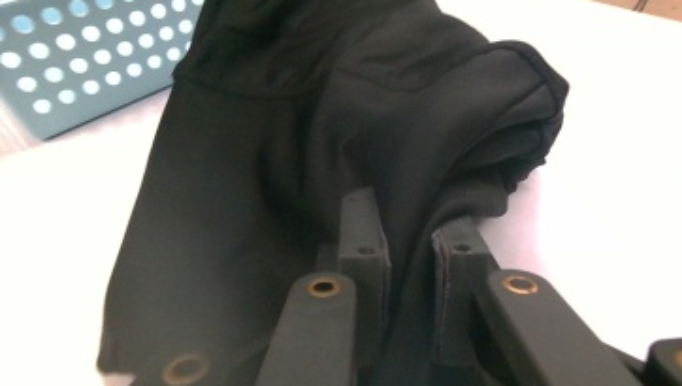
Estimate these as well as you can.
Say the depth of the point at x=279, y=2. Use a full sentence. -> Looking through the camera, the point at x=279, y=2 is about 199 mm away.
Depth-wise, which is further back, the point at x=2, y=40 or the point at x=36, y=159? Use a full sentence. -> Of the point at x=2, y=40 and the point at x=36, y=159, the camera is farther from the point at x=36, y=159.
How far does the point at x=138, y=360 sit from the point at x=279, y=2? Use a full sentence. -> The actual distance between the point at x=279, y=2 and the point at x=138, y=360 is close to 168 mm.
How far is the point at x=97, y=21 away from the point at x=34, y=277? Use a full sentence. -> The estimated distance from the point at x=34, y=277 to the point at x=97, y=21 is 157 mm.
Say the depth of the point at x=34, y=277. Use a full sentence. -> The point at x=34, y=277 sits 205 mm from the camera.
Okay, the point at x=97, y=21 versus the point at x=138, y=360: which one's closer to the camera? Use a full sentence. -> The point at x=97, y=21 and the point at x=138, y=360 differ in depth, and the closer of them is the point at x=138, y=360.
